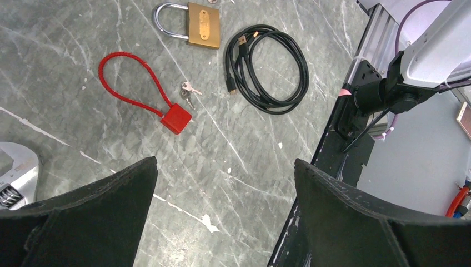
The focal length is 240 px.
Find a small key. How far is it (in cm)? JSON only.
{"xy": [184, 93], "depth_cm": 35.7}
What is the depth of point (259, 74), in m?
0.421
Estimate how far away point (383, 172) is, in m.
0.526
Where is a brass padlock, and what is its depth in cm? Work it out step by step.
Pixel: (203, 37)
Opposite edges: (153, 14), (219, 30)
Size in pixels = √((219 − 153)² + (30 − 14)²) = 68 px
Real size ≈ 10.0 cm
Distance = focal length × real size / size in pixels = 240 × 10.0 / 68 = 35.3 cm
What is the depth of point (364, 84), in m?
0.496
